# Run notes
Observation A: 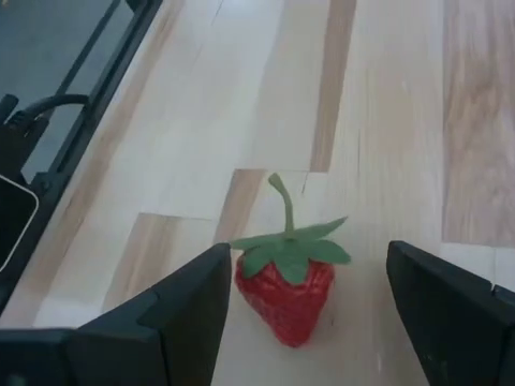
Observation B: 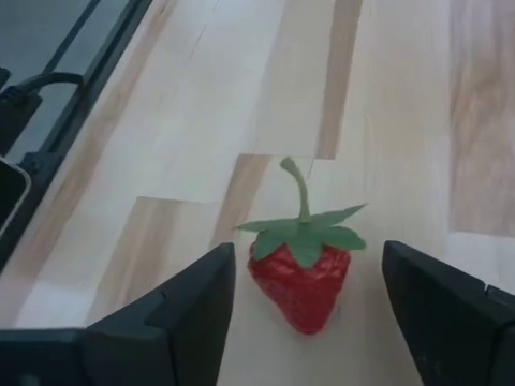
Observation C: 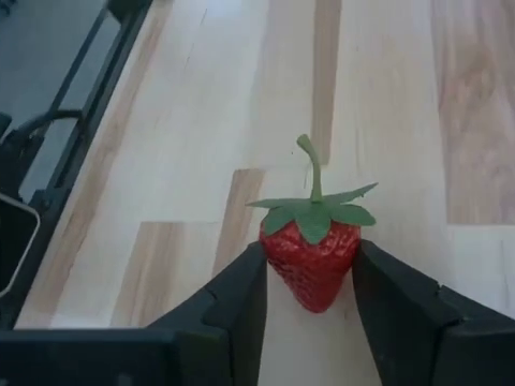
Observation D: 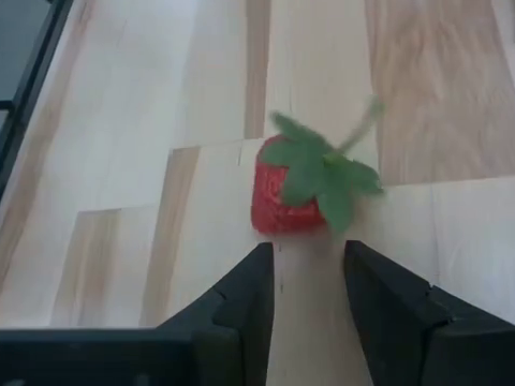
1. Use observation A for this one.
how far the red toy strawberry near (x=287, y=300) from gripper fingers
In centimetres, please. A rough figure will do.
Around 2 cm to the red toy strawberry near (x=287, y=300).
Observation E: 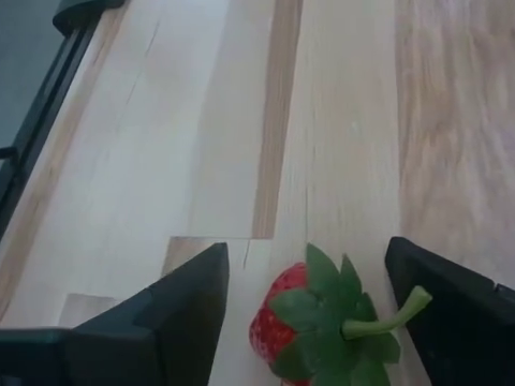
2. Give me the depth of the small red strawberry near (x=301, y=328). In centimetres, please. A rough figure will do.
Roughly 9 cm.
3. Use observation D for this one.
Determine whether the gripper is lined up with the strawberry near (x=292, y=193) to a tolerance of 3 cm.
yes
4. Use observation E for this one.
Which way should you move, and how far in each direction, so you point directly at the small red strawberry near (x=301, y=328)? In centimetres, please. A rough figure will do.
The move is 0 cm to the left and 1 cm down.
